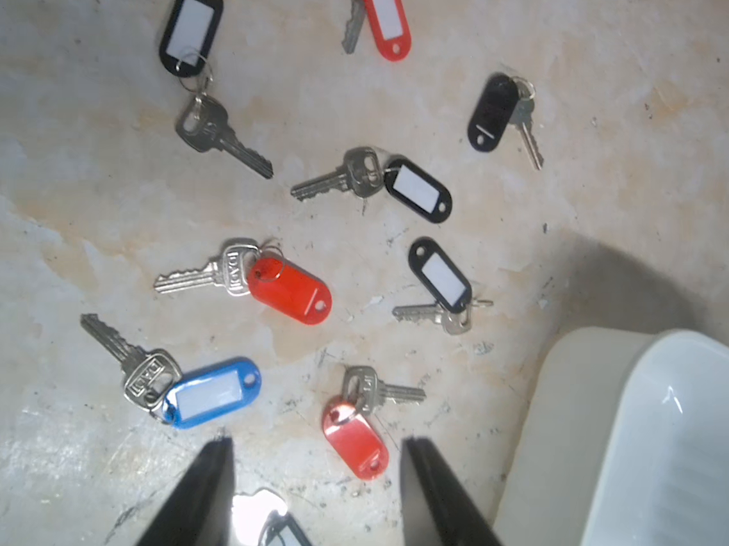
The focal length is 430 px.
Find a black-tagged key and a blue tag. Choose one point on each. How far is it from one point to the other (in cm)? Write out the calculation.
Black-tagged key: at (432, 264), depth: about 25.1 cm
Blue tag: at (218, 389), depth: about 21.3 cm
Difference across the image: about 12.6 cm
Depth difference = 25.1 - 21.3 = 3.8 cm
Distance = sqrt(difference across the image^2 + depth difference^2) = sqrt(12.6^2 + 3.8^2) = 13.2 cm
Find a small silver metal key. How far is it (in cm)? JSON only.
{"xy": [210, 133], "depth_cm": 21.5}
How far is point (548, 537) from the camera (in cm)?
22.0
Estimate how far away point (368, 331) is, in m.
0.240
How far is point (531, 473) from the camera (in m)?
0.247
